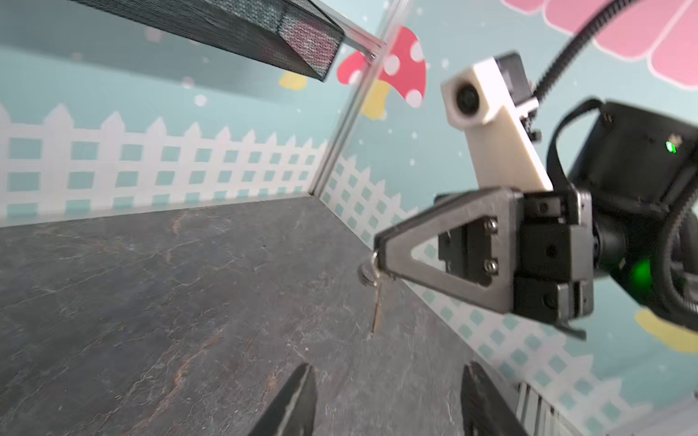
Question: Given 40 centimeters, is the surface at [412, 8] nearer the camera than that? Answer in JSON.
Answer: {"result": false}

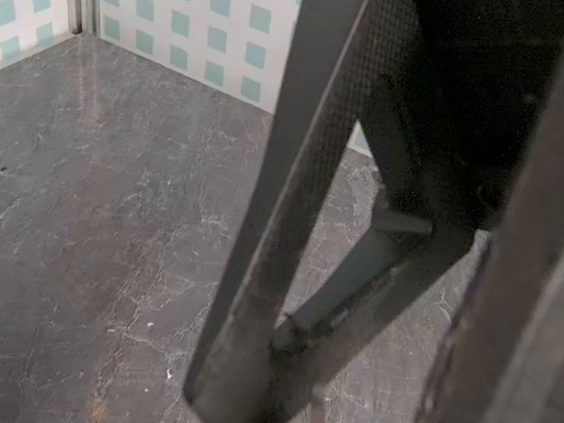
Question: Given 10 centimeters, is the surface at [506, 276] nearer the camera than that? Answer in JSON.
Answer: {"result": true}

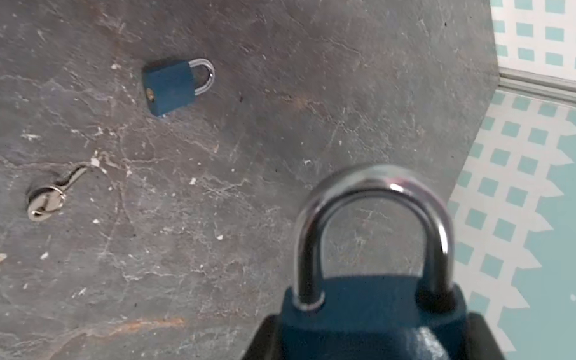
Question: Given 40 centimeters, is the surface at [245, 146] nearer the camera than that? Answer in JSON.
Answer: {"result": true}

